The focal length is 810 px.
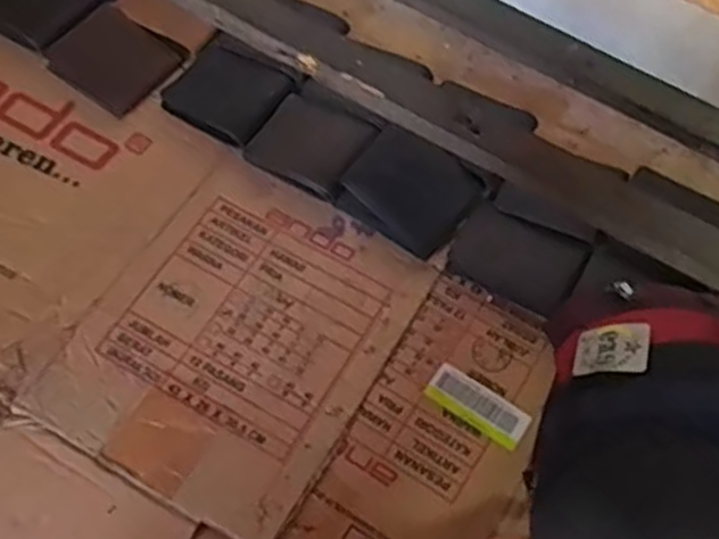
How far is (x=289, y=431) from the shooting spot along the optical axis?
2.259 ft

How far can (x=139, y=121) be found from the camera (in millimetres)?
839

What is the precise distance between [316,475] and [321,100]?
0.376 m

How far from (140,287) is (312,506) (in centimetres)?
25.5

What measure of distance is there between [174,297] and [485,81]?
393 mm

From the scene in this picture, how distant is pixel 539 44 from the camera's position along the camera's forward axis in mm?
612

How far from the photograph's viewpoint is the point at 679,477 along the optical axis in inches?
19.66

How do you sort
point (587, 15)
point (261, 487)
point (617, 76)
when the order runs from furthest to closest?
point (587, 15)
point (261, 487)
point (617, 76)

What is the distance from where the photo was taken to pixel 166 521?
2.139 feet

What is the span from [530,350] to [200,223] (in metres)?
0.332

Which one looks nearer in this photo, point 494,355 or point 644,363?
point 644,363

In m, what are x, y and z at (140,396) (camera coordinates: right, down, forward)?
(-0.187, 0.109, 0.704)

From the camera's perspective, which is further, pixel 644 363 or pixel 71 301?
pixel 71 301

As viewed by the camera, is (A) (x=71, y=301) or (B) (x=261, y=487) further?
(A) (x=71, y=301)

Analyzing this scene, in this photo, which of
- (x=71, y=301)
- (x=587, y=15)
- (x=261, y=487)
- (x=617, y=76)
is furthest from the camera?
(x=587, y=15)

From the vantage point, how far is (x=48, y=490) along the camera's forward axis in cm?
66.6

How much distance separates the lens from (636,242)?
530 mm

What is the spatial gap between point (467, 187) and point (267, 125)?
0.705ft

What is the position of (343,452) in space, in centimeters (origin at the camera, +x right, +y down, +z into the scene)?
(-1.3, 15.4, 68.2)

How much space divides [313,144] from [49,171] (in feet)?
0.866

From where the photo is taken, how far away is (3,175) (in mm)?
818

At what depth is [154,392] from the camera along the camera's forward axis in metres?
0.704

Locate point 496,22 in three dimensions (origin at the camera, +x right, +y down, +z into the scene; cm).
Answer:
(10.8, -19.4, 63.0)
